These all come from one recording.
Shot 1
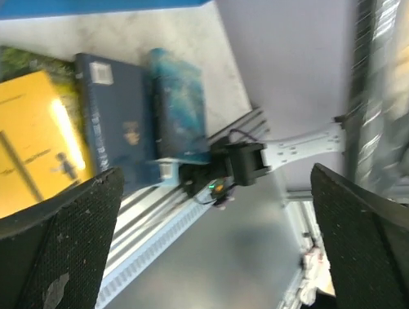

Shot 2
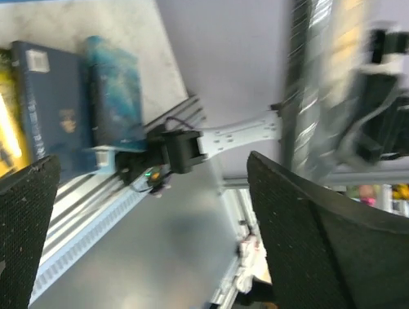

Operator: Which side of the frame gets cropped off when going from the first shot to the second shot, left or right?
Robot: left
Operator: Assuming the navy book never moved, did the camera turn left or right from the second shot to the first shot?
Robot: left
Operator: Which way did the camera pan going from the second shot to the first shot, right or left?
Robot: left
